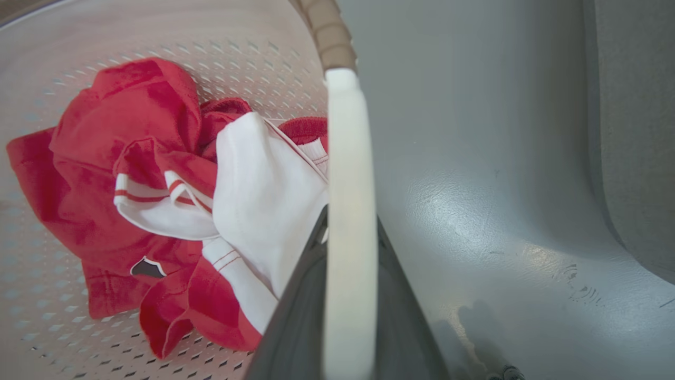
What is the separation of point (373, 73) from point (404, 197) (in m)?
0.191

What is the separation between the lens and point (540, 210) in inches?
12.67

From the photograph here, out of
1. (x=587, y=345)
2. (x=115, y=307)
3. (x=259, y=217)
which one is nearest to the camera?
(x=259, y=217)

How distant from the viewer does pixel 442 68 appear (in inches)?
14.35

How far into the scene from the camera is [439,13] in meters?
0.373

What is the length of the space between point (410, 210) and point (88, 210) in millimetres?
339

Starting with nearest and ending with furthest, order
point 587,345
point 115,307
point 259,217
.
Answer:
point 259,217 < point 115,307 < point 587,345

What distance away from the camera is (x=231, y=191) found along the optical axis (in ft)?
0.471

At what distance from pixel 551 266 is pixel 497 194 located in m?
0.111

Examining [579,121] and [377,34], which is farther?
[377,34]

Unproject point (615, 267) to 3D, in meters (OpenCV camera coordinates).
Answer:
(0.341, 0.097, 0.300)

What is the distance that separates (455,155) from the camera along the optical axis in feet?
1.150

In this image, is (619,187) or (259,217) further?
(619,187)

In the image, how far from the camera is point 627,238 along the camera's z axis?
0.740ft

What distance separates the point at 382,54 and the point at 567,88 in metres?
0.248

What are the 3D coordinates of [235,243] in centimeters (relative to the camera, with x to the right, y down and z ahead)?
(-5.8, 3.1, 14.7)

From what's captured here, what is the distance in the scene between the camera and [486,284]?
33.7 cm

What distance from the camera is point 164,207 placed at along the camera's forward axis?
0.149 meters

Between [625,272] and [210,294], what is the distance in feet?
1.489

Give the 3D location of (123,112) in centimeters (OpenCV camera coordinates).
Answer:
(-13.9, -5.0, 16.3)

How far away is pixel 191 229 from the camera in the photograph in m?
0.154

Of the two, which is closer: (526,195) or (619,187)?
(619,187)

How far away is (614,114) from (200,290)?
363 mm
